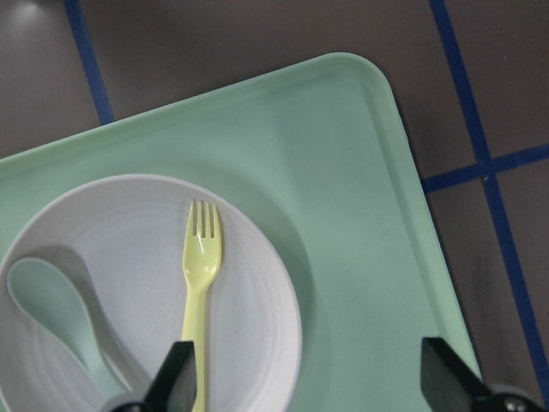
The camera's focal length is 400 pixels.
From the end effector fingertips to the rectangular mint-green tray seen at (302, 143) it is fifteen centimetres.
